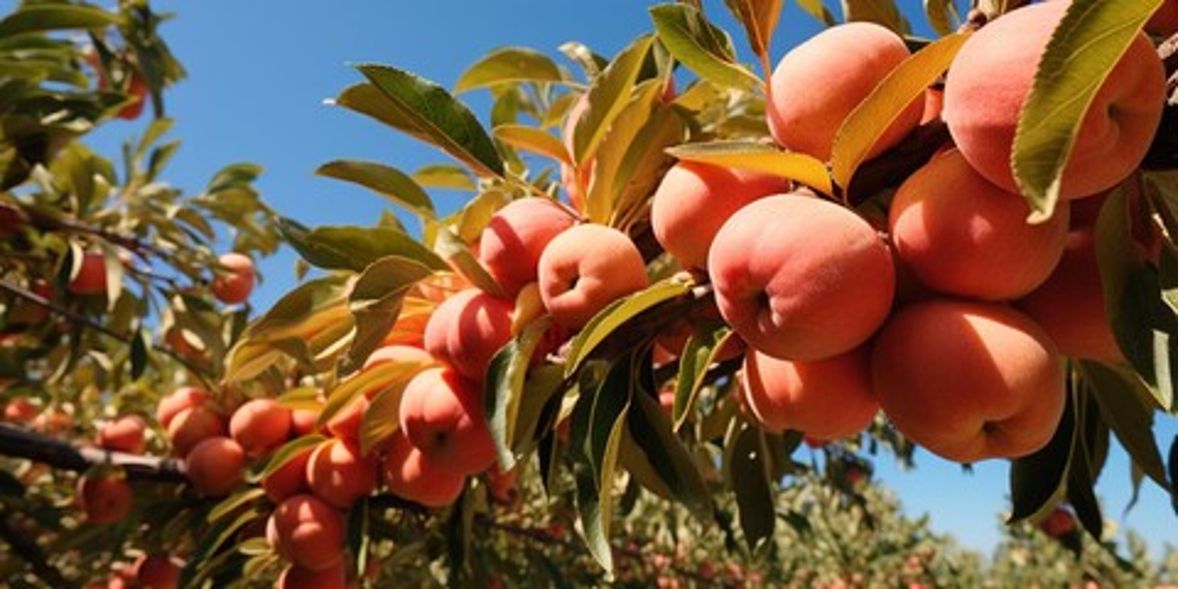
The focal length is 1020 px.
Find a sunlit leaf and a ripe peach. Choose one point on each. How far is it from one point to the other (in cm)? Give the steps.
Sunlit leaf: pixel (354, 246), depth ≈ 54.1 cm
Ripe peach: pixel (968, 379), depth ≈ 34.7 cm
Gap across the image ≈ 25.9 cm
Depth gap = 54.1 - 34.7 = 19.4 cm
Distance = √(gap across the image² + depth gap²) = √(25.9² + 19.4²) = 32.4 cm
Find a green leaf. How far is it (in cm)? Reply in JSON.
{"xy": [602, 455], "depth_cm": 43.3}
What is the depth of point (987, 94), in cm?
31.9
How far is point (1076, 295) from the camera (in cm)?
36.9
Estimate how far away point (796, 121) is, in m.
0.395
